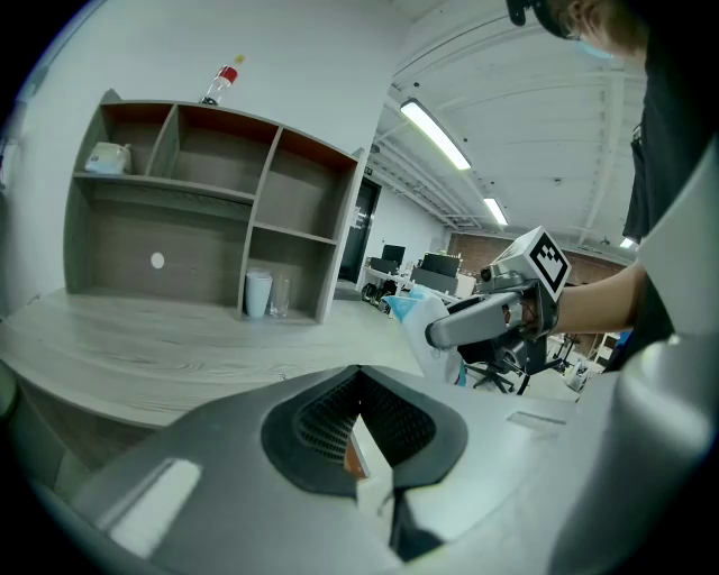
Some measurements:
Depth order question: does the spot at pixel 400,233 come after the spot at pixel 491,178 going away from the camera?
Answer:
yes
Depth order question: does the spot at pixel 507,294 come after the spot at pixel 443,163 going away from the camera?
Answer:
no
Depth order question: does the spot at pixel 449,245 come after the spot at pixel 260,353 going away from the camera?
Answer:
yes
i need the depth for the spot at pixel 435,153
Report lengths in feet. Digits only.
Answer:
7.3
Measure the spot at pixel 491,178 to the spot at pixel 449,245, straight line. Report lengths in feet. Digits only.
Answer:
9.6
